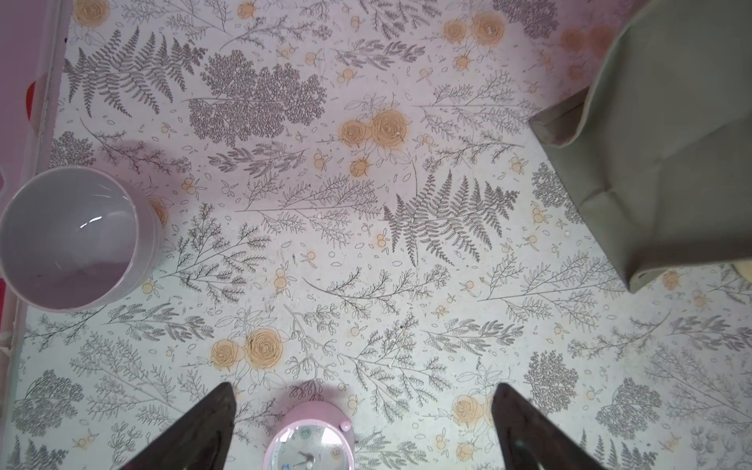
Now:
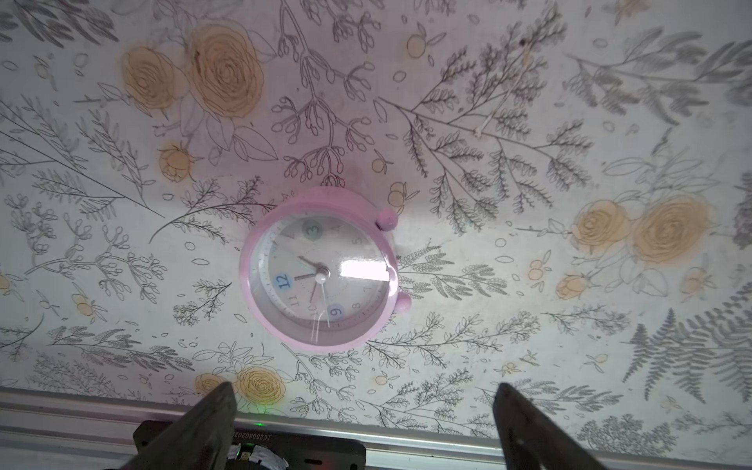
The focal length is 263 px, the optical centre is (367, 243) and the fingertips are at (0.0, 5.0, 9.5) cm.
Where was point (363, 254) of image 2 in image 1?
[334, 445]
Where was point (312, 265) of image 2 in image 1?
[304, 456]
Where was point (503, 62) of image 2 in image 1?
[395, 335]
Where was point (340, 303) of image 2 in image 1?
out of view
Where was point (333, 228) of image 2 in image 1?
[317, 430]
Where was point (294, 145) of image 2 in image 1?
[296, 379]
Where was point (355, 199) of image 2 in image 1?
[329, 408]
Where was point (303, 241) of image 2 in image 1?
[299, 440]
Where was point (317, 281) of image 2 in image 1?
[307, 467]
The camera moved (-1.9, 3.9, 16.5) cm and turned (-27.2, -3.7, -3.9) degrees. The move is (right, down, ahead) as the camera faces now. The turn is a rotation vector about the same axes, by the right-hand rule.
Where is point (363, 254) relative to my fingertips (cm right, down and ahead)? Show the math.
Match in image 1: (334, 445)
Lens distortion: small, but non-square pixels can throw off triangulation
Depth by eye ≈ 14.4 cm
Right of the camera = (x - centre x) * depth / focal length = (363 - 367) * 14.4 / 263 = -0.2 cm
Down from the camera = (y - centre y) * depth / focal length = (254 - 243) * 14.4 / 263 = 0.6 cm
From the fingertips = (right, down, depth) - fingertips = (-0.2, 0.6, 14.4) - (0.0, 5.0, 9.5) = (-0.2, -4.4, 4.9) cm
Between the fingers? no
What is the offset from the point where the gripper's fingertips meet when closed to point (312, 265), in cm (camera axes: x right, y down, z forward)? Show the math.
Match in image 1: (304, 456)
Lens distortion: small, but non-square pixels can throw off triangulation
Depth by eye ≈ 14.6 cm
Right of the camera = (x - centre x) * depth / focal length = (312 - 367) * 14.6 / 263 = -3.1 cm
Down from the camera = (y - centre y) * depth / focal length = (265 - 243) * 14.6 / 263 = 1.2 cm
From the fingertips = (right, down, depth) - fingertips = (-3.1, 1.2, 14.6) - (0.0, 5.0, 9.5) = (-3.1, -3.8, 5.1) cm
Between the fingers? no
